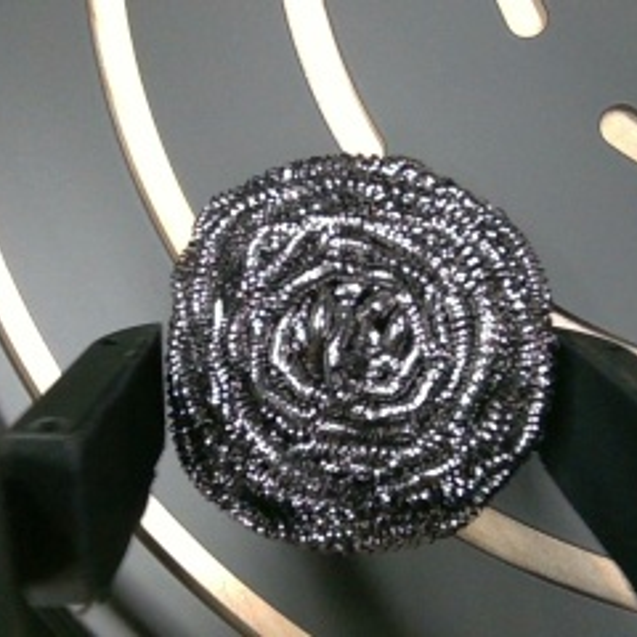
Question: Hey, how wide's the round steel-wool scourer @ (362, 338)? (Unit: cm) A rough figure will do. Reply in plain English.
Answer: For the round steel-wool scourer @ (362, 338), the width is 5 cm.

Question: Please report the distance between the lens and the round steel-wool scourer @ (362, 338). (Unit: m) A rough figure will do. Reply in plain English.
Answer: The round steel-wool scourer @ (362, 338) appears at a camera distance of 0.07 m.

